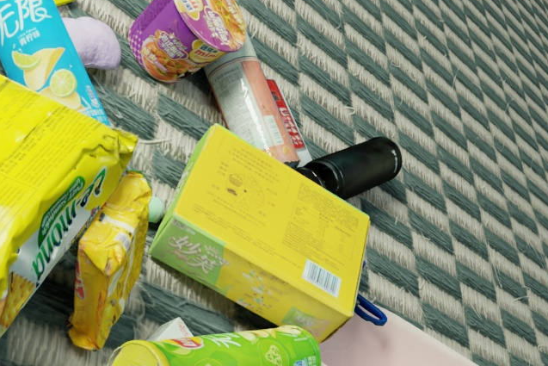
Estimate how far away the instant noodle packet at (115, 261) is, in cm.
66.4
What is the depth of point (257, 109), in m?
0.927
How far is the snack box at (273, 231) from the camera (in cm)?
83.3
